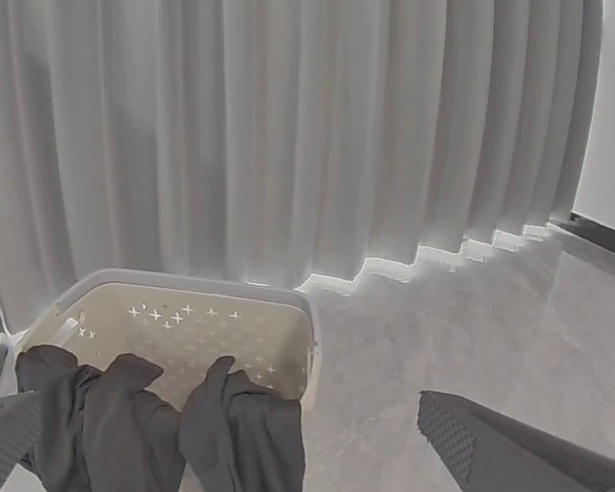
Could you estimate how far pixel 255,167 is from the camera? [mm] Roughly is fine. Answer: around 1069 millimetres
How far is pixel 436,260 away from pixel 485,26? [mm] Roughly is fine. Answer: around 839 millimetres
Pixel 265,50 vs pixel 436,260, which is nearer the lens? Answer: pixel 265,50
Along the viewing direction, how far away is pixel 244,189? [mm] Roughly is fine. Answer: around 1042 millimetres
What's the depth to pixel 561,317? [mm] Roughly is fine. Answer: around 1221 millimetres
